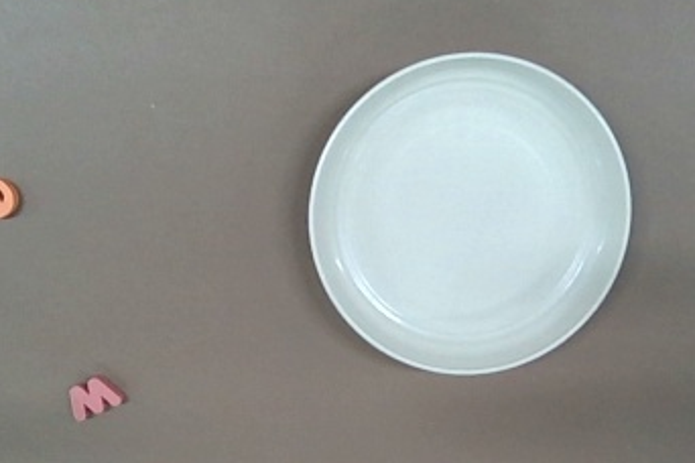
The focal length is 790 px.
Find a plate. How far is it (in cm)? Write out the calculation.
Pixel: (472, 212)
Edge pixels: (309, 214), (628, 214)
Size in the image = 628 − 309 = 319 px
True size ≈ 19.7 cm
Depth = focal length × true size / size in the image = 790 × 19.7 / 319 = 48.8 cm
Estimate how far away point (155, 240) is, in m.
0.510
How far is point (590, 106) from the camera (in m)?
0.462
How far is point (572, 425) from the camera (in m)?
0.548
